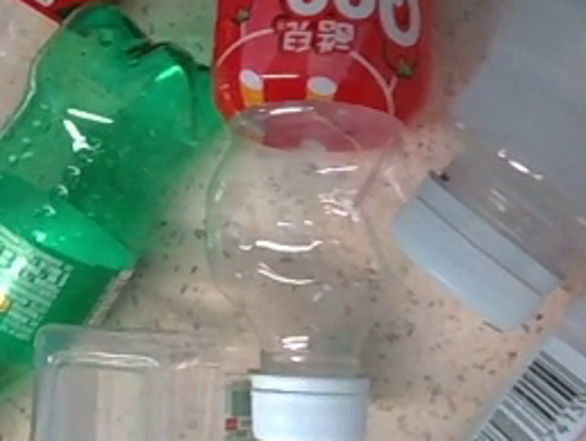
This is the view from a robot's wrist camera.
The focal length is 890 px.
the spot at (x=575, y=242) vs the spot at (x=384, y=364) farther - The spot at (x=384, y=364)
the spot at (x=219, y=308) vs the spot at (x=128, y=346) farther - The spot at (x=219, y=308)
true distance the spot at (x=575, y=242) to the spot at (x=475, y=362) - 0.060 m
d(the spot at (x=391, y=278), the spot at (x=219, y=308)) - 0.057 m
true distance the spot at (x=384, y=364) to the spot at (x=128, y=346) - 0.076 m
